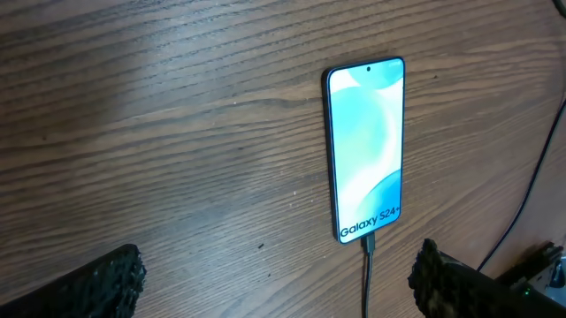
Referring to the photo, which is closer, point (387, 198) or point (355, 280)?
point (387, 198)

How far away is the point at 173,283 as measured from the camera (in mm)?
208

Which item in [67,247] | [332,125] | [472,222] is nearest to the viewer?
[67,247]

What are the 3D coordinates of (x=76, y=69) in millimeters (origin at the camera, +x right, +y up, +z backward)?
(-106, 47, -146)

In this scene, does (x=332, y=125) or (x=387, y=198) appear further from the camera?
(x=387, y=198)

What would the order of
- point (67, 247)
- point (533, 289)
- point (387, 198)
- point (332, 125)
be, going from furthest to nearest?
point (533, 289), point (387, 198), point (332, 125), point (67, 247)

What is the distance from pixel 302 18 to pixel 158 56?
95 millimetres

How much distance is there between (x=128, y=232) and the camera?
18.3 cm

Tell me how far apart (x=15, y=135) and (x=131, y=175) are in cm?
5.7

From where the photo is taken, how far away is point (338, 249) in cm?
27.5

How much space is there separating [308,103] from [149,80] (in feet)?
0.351

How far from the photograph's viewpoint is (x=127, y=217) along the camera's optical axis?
0.180m

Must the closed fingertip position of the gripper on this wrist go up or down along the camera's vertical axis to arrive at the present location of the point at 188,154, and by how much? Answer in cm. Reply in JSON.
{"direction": "up", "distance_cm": 3.7}

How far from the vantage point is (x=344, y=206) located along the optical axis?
25.0cm

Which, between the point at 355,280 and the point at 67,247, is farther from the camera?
the point at 355,280

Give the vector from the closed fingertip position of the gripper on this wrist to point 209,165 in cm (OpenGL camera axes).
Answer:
(-4.9, 3.0, -9.8)

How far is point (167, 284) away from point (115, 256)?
0.472 ft

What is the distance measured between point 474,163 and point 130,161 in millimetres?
355

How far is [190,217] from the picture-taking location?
19.8cm

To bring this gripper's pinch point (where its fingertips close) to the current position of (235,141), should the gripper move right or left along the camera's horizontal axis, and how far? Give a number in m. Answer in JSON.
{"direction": "left", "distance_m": 0.032}

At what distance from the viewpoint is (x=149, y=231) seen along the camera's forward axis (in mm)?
189

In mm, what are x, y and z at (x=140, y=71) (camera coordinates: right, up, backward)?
(-80, 49, -159)

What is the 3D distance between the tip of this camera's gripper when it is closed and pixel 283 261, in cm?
16.2

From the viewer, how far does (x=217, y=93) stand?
18.1 centimetres

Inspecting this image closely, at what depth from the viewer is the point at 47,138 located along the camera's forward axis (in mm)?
149

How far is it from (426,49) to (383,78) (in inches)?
2.39

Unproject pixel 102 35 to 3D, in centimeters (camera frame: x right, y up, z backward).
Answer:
(-9.3, 6.4, -14.7)
